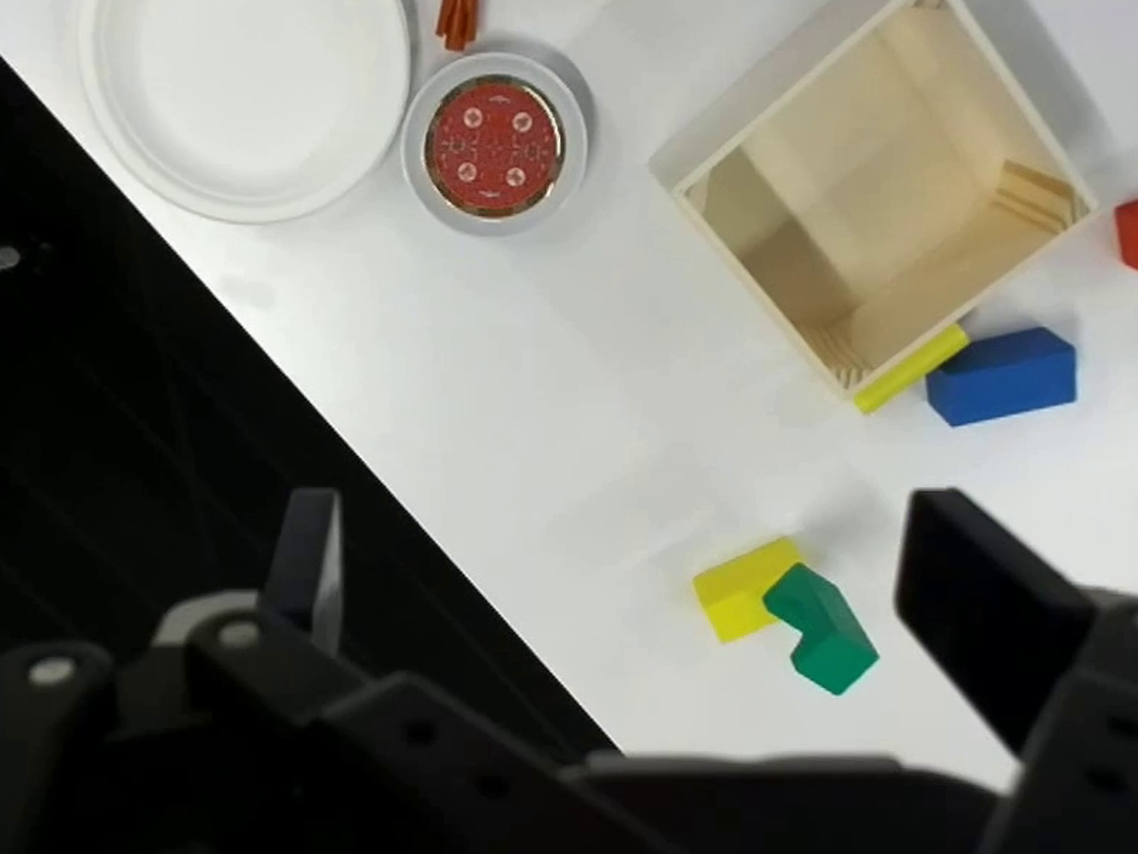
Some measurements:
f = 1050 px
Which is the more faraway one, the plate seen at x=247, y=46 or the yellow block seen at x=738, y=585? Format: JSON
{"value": "yellow block"}
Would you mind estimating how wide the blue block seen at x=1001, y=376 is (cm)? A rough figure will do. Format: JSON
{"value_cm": 4}
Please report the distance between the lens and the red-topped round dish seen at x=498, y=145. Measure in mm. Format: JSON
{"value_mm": 494}
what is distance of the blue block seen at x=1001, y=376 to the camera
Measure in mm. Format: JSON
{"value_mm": 508}
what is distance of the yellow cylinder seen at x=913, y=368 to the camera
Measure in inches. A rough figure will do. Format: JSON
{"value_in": 20}
